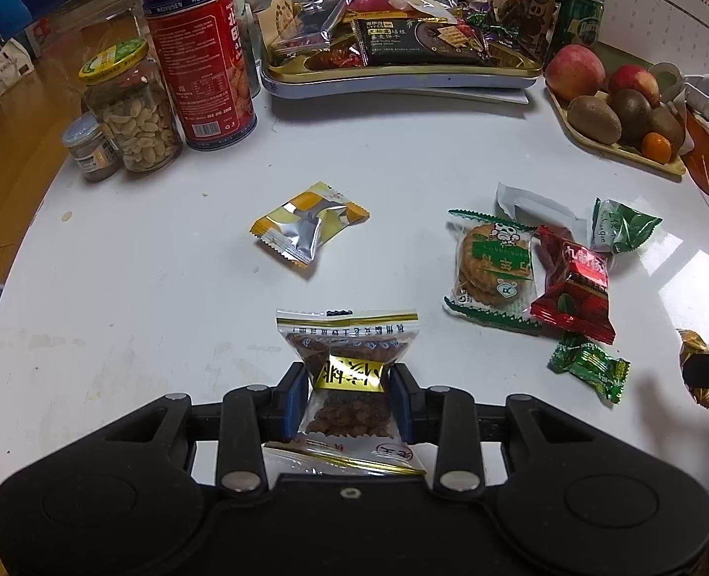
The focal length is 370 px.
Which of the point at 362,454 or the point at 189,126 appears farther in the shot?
the point at 189,126

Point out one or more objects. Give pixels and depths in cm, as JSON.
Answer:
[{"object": "small jar", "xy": [88, 147], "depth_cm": 26.8}, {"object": "red packet", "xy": [575, 283], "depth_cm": 19.9}, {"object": "fruit tray", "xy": [617, 149], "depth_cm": 30.7}, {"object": "gold-rimmed tray", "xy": [398, 72], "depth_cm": 29.8}, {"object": "gold label", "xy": [352, 376], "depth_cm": 13.6}, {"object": "peanut jar", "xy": [132, 109], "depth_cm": 24.2}]

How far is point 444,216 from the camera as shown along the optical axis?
271 millimetres

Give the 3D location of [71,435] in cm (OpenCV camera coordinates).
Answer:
(-19.2, 10.1, 18.2)

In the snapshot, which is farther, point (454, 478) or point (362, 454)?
point (362, 454)

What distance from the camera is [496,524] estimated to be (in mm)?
48

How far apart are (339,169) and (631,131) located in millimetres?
340

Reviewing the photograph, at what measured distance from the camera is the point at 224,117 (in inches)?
11.45

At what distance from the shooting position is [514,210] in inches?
9.89

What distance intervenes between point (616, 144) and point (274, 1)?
0.424 m

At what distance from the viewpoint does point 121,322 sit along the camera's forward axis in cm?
22.6

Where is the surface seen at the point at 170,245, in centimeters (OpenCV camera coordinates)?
(-14.2, -3.3, 26.0)

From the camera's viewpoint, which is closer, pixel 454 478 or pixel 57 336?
pixel 454 478

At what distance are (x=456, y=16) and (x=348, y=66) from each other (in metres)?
0.169

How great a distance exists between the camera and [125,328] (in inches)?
8.81

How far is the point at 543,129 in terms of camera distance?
13.24 inches

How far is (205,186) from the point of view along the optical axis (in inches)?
11.44

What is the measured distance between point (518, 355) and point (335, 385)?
0.450 ft
